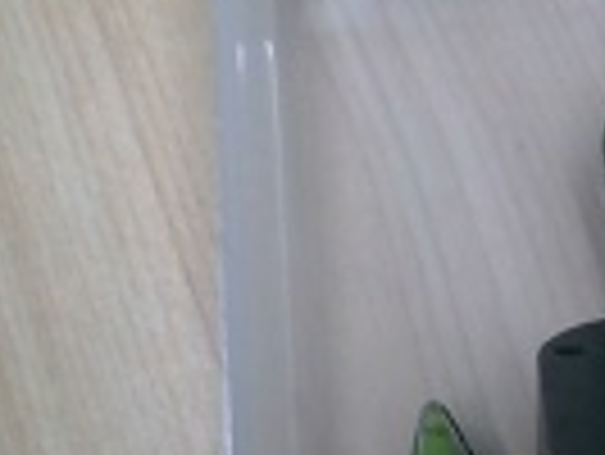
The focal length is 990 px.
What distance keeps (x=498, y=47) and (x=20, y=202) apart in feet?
0.207

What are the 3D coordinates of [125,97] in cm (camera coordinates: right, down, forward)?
(-2.1, -1.6, 13.7)

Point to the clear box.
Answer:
[261,243]

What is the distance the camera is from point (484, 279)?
0.119 meters

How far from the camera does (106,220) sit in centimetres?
13.3

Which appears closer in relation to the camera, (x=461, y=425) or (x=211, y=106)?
(x=461, y=425)

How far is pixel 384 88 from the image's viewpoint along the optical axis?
130 mm

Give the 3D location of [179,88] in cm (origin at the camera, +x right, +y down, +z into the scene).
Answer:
(-1.5, -1.7, 13.6)

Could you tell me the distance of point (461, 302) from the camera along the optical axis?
0.119 meters

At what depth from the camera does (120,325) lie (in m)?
0.128

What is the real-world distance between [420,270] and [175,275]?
0.099 feet

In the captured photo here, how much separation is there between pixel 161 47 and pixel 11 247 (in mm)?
32

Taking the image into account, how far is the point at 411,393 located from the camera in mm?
117

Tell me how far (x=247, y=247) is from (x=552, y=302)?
0.038 metres

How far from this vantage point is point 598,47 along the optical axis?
0.125 meters

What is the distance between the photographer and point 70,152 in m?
0.137
